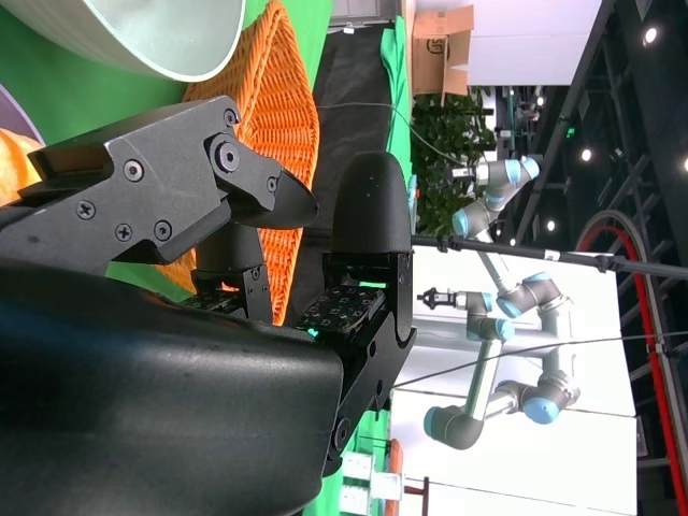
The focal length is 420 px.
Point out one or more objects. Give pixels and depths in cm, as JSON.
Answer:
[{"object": "basket", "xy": [283, 130], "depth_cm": 50.7}]

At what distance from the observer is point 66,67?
0.863ft

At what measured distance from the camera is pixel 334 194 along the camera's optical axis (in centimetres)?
103.8

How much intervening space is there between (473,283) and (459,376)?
1.584ft

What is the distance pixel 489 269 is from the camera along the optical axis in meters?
1.691

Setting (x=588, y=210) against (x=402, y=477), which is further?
(x=588, y=210)

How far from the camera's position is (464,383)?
181.4 centimetres

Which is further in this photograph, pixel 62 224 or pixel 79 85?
pixel 79 85

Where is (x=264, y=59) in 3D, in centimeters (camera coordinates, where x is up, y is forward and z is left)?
(16.6, 35.1, 7.1)

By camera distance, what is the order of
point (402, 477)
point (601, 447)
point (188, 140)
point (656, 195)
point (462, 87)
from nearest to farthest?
point (188, 140)
point (402, 477)
point (601, 447)
point (462, 87)
point (656, 195)

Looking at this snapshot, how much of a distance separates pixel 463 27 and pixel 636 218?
2.950m

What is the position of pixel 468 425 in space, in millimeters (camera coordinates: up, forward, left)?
(-540, 1333, -383)

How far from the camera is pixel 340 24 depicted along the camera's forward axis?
131.5cm

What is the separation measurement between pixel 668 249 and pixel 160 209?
447.7 centimetres

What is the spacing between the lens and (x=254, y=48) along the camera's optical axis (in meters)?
0.342

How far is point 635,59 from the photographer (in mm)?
3819

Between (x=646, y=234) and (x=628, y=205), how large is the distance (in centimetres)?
45.1

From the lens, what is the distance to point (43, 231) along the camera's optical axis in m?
0.076
